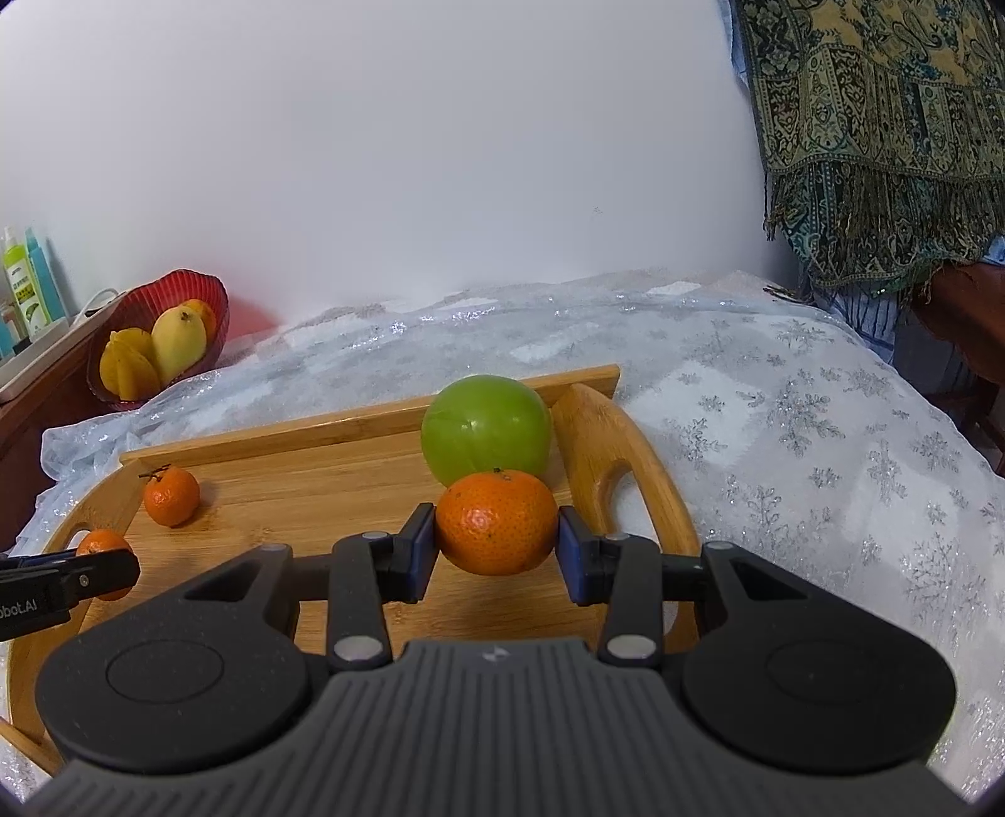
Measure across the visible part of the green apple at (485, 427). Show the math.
True span ≈ 5.8 cm
Endpoints: (421, 434), (550, 421)
Span in the image = √((550 - 421)² + (434 - 421)²) = 130 px
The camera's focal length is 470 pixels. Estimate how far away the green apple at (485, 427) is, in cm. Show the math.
Depth = focal length × true span / span in the image = 470 × 5.8 / 130 = 21.0 cm
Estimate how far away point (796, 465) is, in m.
0.216
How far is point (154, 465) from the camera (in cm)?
28.8
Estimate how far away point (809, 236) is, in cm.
38.7
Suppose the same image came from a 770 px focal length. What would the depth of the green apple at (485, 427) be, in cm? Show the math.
Depth = focal length × true span / span in the image = 770 × 5.8 / 130 = 34.4 cm
